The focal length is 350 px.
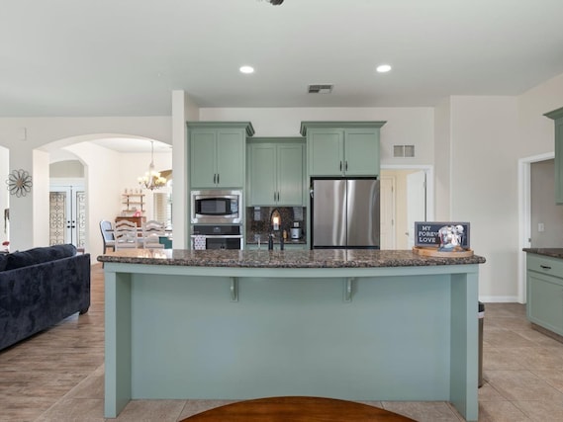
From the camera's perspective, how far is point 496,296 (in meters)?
4.76

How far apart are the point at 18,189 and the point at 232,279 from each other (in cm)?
524

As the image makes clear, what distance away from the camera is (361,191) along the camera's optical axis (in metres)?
4.48

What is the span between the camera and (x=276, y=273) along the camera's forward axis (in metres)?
2.04

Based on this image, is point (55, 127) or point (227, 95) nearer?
point (227, 95)

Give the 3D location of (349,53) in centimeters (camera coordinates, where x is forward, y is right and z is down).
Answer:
(346, 67, -154)

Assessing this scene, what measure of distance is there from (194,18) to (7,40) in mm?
1801

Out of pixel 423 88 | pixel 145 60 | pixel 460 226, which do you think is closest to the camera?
pixel 460 226

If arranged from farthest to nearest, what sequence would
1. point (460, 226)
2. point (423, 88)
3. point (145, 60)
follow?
point (423, 88) → point (145, 60) → point (460, 226)

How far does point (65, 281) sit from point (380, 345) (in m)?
3.47

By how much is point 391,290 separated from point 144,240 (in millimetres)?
5142

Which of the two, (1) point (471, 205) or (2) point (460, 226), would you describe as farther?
(1) point (471, 205)

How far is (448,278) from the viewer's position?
233 centimetres

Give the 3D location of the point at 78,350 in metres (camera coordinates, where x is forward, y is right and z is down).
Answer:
(3.31, -1.89, 1.30)

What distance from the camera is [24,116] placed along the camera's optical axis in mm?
5651

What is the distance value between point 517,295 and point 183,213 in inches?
180

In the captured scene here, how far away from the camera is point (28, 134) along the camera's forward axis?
5681 mm

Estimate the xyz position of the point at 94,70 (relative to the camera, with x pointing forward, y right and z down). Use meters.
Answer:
(3.87, -2.04, -1.53)

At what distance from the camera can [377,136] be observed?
458cm

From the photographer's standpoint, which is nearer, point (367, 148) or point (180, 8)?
point (180, 8)

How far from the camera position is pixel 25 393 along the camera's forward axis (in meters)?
2.54

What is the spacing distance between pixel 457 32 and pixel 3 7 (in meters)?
3.64

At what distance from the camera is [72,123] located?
5.71 m
